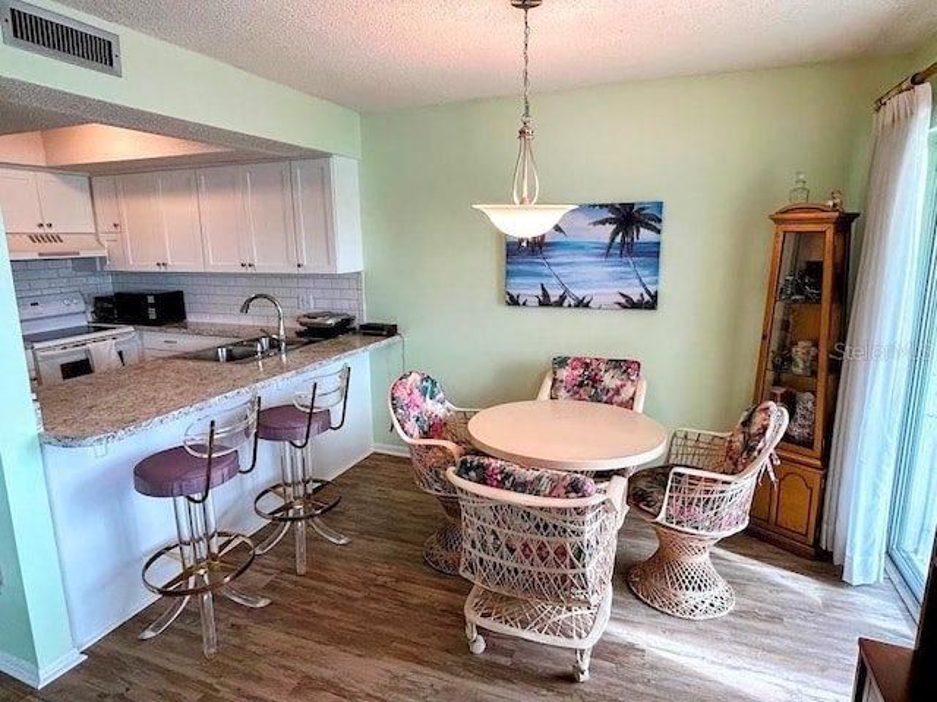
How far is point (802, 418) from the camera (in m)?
3.01
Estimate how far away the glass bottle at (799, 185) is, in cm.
305.5
